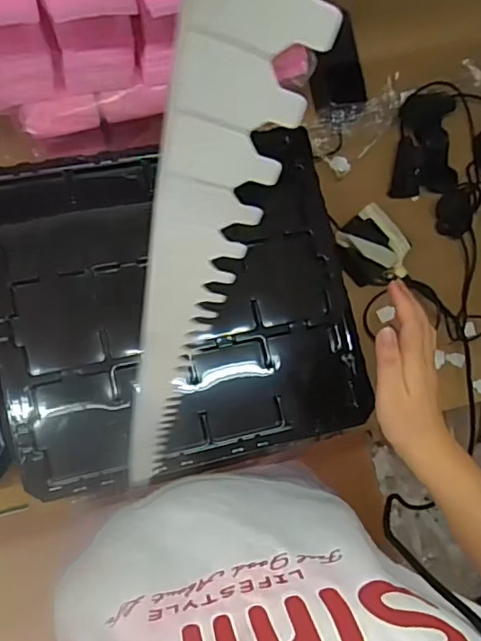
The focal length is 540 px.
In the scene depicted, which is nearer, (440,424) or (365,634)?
(365,634)

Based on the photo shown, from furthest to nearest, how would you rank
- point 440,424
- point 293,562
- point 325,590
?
1. point 440,424
2. point 293,562
3. point 325,590

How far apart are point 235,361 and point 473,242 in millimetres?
401

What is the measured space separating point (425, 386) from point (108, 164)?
0.388 m

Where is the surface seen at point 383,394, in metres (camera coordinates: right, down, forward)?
(0.121, 0.064, 0.470)

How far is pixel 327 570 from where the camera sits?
1.010ft

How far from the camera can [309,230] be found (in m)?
0.612

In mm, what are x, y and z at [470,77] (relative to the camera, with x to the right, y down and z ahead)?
(319, -335, 825)

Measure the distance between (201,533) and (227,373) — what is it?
206 mm

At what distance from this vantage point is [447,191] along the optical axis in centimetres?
76.4

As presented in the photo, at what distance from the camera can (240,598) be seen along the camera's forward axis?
11.57 inches

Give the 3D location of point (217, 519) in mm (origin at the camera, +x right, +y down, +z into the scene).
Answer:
(-19, 159, 421)

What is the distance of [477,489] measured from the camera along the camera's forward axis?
44.2 cm

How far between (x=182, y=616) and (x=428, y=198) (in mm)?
646

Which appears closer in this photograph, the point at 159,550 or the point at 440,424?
the point at 159,550

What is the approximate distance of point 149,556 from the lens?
0.384 m

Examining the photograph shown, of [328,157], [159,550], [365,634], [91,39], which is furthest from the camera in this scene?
[328,157]

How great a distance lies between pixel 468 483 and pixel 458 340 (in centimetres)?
31.4

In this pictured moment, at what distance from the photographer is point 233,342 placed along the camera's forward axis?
0.579m

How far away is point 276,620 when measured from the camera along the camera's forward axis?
10.52 inches

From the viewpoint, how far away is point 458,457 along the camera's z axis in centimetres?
45.8

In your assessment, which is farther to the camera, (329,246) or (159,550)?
(329,246)

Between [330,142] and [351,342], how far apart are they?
0.285m
